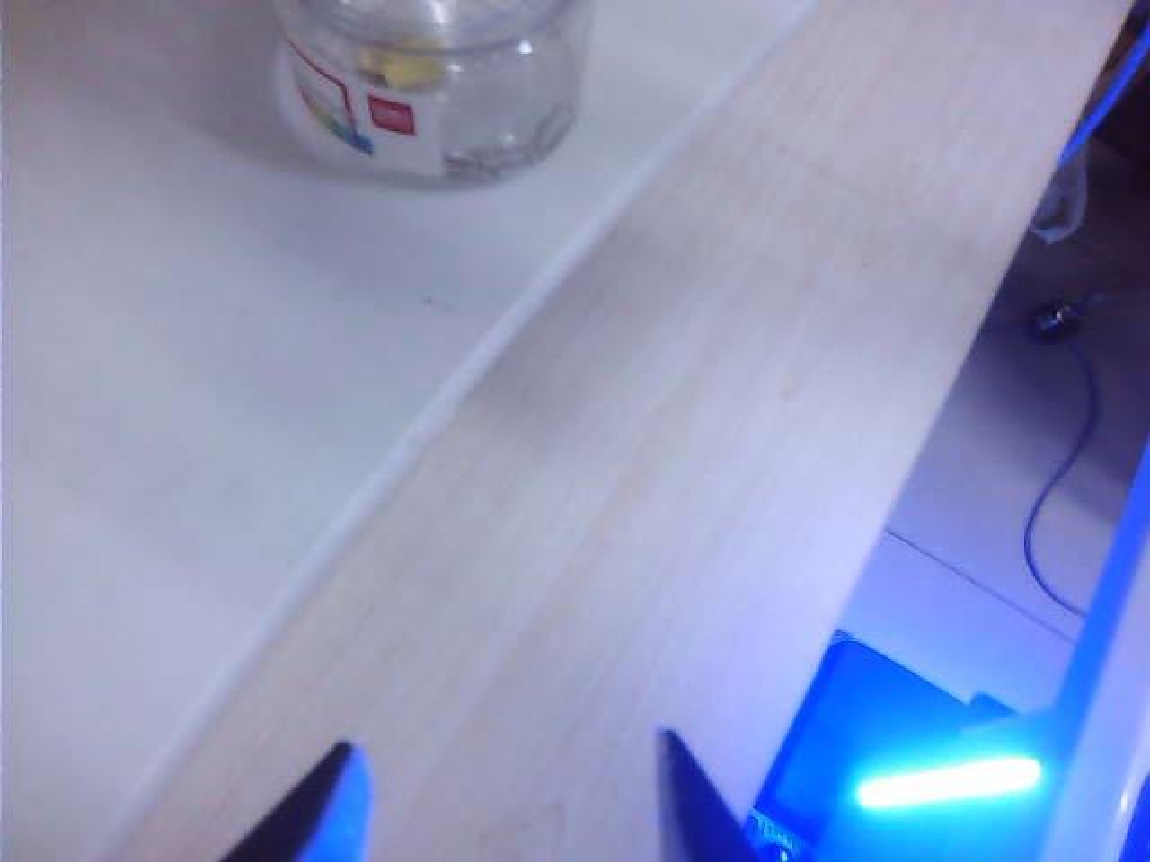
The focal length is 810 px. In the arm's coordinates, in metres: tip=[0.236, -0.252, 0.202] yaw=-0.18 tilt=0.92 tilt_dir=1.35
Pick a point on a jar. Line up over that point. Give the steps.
Jar: pixel (433, 81)
Where the gripper would land: (521, 779)
Offset right in the image ~ -0.038 m
Offset up in the image ~ 0.193 m
Image right, in the arm's axes = (cos(yaw), sin(yaw)) = (cos(-0.18), sin(-0.18)) = (0.984, -0.179)
Image up, in the arm's axes = (-sin(yaw), cos(yaw)) = (0.179, 0.984)
Move = offset right * image right + offset up * image up = -0.038 * (0.984, -0.179) + 0.193 * (0.179, 0.984) = (-0.003, 0.197) m
Goal = tip + move = (0.236, -0.252) + (-0.003, 0.197) = (0.233, -0.055) m
Distance to move = sqrt((-0.003)**2 + 0.197**2) = 0.197 m
Lined up to begin with (within 0.02 m)? 0.197 >= 0.02, so no
